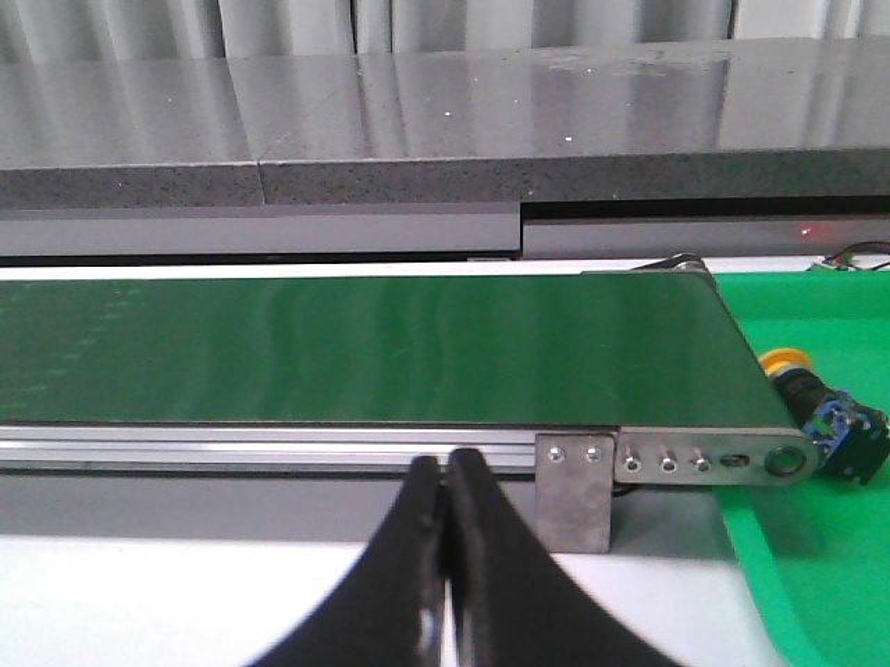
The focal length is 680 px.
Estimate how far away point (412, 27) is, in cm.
117.9
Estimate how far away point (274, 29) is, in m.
1.19
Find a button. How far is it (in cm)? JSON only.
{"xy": [819, 402], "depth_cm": 35.1}
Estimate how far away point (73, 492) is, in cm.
37.6
